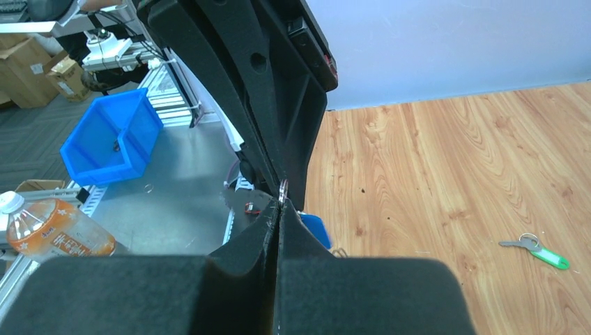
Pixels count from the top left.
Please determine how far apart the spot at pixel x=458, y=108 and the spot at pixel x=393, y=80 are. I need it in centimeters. 16.9
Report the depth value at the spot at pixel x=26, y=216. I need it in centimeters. 46.3
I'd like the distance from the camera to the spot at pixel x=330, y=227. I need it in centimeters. 53.9
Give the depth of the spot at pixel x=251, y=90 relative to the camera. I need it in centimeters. 14.9
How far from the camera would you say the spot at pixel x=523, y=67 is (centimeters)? 70.8
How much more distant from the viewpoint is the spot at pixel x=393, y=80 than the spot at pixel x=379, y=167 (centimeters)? 14.9
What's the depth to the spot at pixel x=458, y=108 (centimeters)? 68.0
